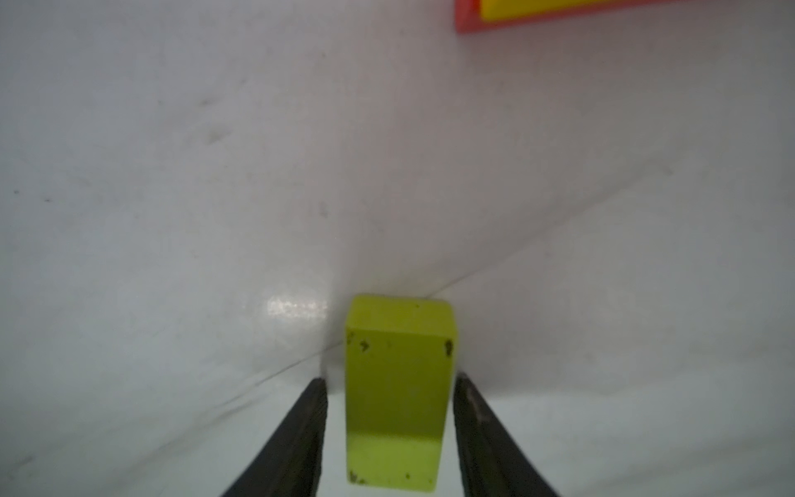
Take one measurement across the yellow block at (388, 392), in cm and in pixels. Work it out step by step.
Physical size ~ 2.9 cm
Edge pixels: (345, 389), (448, 397)
Size in pixels = sqrt((448 - 345)**2 + (397 - 389)**2) = 103 px
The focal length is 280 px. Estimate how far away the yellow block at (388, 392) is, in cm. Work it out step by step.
Distance from the camera = focal length * physical size / size in pixels = 280 * 2.9 / 103 = 7.9 cm
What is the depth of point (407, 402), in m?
0.080
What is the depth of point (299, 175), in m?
0.074
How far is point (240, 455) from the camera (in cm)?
11.4
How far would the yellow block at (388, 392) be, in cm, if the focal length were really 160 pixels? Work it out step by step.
Distance from the camera = focal length * physical size / size in pixels = 160 * 2.9 / 103 = 4.5 cm
